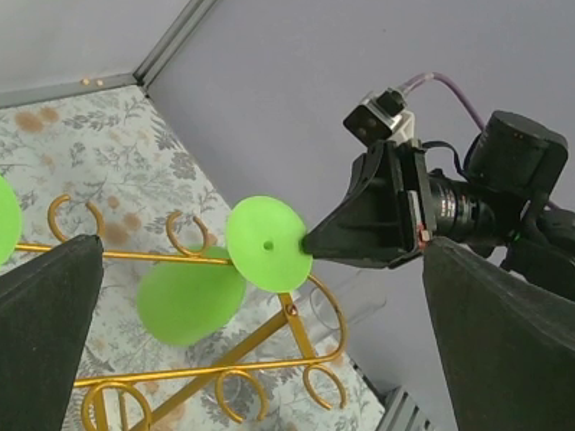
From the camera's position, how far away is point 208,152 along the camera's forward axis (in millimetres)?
1039

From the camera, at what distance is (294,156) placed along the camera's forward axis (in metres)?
0.96

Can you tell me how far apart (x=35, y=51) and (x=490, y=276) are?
0.79m

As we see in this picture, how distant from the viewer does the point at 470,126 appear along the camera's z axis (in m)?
0.81

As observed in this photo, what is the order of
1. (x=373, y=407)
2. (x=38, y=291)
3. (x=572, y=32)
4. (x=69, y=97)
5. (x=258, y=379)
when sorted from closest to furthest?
(x=38, y=291) < (x=572, y=32) < (x=258, y=379) < (x=69, y=97) < (x=373, y=407)

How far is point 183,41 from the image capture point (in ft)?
3.20

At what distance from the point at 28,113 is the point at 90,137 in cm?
9.5

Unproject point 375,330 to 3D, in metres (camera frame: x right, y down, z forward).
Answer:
(0.153, 0.200, 1.000)

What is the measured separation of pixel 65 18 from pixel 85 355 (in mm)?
440

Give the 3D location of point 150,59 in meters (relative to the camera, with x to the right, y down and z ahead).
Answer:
(-0.252, -0.286, 1.005)

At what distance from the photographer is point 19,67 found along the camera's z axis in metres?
0.76

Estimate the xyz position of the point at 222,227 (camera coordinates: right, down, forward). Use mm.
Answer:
(-108, 18, 932)

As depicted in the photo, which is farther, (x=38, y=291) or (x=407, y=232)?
(x=407, y=232)

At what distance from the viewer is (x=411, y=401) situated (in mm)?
1012

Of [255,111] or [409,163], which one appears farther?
[255,111]

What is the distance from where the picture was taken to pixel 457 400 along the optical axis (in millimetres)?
128

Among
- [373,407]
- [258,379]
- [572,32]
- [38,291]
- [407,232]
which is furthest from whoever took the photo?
[373,407]

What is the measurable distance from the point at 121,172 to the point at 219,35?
300 millimetres

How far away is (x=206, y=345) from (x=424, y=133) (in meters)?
0.44

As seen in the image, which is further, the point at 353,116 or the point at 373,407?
the point at 373,407

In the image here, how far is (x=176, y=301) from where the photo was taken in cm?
46.3

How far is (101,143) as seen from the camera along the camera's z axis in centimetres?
84.7

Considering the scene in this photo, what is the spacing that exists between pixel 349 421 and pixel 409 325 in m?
0.19
